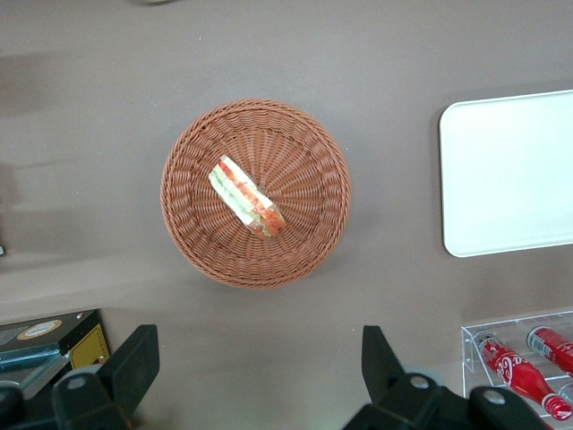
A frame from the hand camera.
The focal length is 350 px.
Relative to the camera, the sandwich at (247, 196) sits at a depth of 19 inches.
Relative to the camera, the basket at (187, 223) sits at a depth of 22 inches.
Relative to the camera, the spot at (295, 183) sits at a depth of 23 inches.
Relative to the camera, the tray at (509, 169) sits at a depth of 23 inches.
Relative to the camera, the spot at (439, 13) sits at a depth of 22 inches.
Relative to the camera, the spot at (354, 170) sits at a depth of 23 inches.
